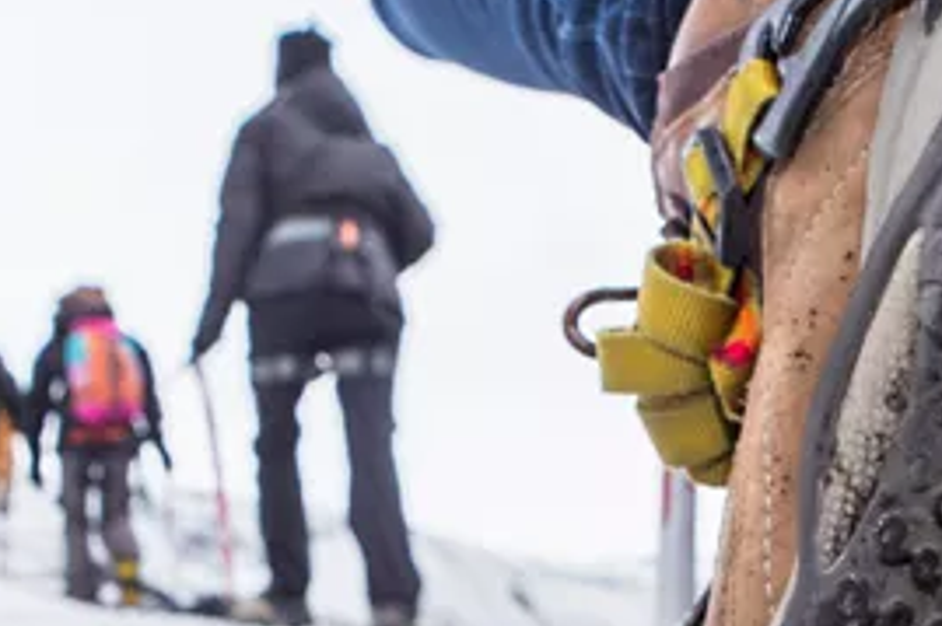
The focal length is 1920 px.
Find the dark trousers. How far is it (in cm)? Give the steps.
Position in the image: (365, 466)
Opposite edges: (309, 354), (376, 606)
Size in the image = √((376 - 309)² + (606 - 354)²) = 261 px
Physical size ≈ 66.9 cm
Distance from the camera = focal length · physical size / size in the image = 1920 · 66.9 / 261 = 492.1 cm
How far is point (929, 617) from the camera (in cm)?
115.6
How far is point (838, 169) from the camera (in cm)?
119.8
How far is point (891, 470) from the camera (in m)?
1.144
